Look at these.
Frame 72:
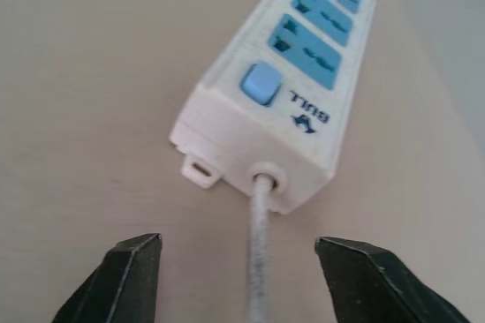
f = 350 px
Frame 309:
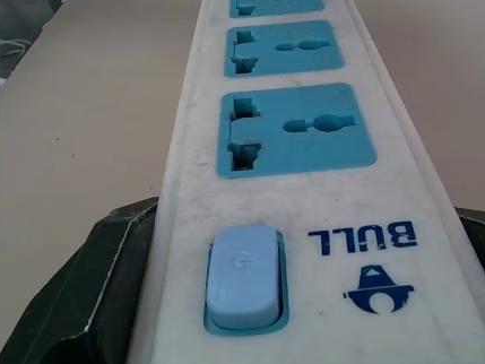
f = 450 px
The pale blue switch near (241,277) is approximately one centimetre in width.
